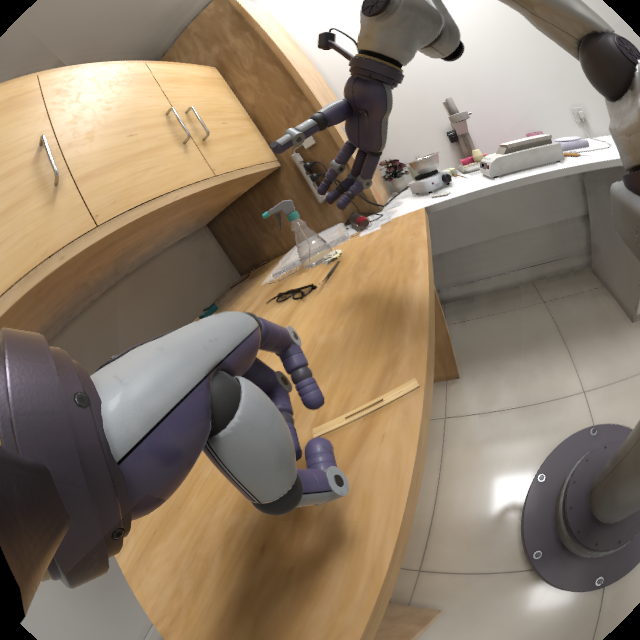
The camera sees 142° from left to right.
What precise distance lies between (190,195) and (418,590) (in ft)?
4.27

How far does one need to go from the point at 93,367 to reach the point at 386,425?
3.343 ft

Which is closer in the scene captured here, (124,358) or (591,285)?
(124,358)

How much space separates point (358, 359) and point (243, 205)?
1.09 metres

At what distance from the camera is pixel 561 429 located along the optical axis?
55.2cm

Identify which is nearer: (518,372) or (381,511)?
(381,511)

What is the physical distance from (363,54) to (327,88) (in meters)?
1.10

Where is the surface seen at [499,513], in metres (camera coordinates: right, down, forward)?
(0.551, 0.594, 0.491)

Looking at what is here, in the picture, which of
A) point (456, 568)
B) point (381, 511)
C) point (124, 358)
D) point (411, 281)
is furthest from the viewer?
point (456, 568)

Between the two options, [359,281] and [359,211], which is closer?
[359,281]

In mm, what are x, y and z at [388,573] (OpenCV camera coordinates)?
(43, 158, 100)

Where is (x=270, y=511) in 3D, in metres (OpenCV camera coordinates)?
(-0.020, 0.078, 0.084)

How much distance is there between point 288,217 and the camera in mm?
675

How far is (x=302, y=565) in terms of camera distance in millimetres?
123

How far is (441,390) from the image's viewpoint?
1.02 metres

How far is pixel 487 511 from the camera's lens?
52.2 centimetres

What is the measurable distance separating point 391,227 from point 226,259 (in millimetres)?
983

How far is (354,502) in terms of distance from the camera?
154 mm

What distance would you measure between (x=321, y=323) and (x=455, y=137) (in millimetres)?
1154

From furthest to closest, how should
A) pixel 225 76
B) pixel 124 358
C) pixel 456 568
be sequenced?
pixel 225 76 > pixel 456 568 > pixel 124 358

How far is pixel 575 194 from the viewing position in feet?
2.42

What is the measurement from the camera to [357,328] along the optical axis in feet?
1.14

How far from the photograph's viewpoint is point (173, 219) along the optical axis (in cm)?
66.6
